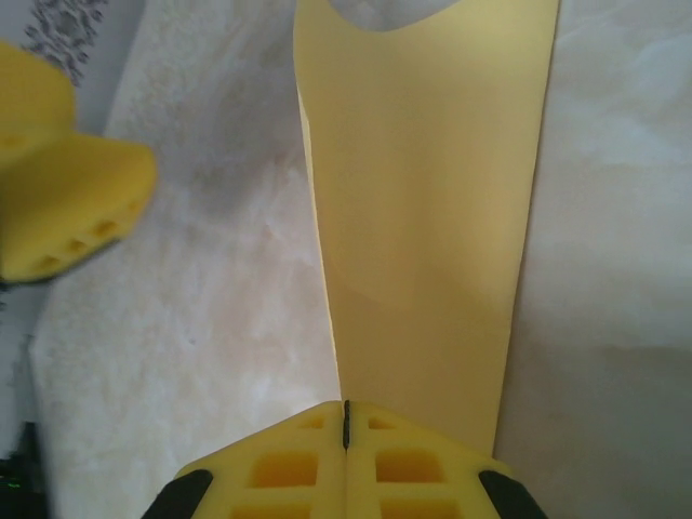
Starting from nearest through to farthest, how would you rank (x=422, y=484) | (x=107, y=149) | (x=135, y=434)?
(x=422, y=484) → (x=107, y=149) → (x=135, y=434)

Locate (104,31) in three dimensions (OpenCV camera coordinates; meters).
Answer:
(-0.333, -0.320, 0.579)

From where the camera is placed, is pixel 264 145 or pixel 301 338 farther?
pixel 264 145

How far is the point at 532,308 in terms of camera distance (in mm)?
98

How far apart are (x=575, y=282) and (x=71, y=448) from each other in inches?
14.89

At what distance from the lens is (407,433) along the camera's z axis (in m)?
0.075

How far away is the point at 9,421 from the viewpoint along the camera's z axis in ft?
1.728

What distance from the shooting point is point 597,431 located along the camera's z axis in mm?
83

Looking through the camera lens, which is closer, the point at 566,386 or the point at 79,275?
the point at 566,386

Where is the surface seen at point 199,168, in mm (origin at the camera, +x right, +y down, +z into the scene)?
(-93, -61, 269)

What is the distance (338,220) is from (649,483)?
0.106 meters

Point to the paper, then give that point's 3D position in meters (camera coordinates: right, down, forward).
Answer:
(422, 216), at (0.022, -0.014, 0.125)

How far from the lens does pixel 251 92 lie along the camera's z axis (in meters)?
0.240

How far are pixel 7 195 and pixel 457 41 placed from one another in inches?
6.18

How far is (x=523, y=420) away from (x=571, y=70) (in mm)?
85

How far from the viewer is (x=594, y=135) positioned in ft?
0.318

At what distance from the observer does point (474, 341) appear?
0.106 metres

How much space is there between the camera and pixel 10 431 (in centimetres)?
50.7
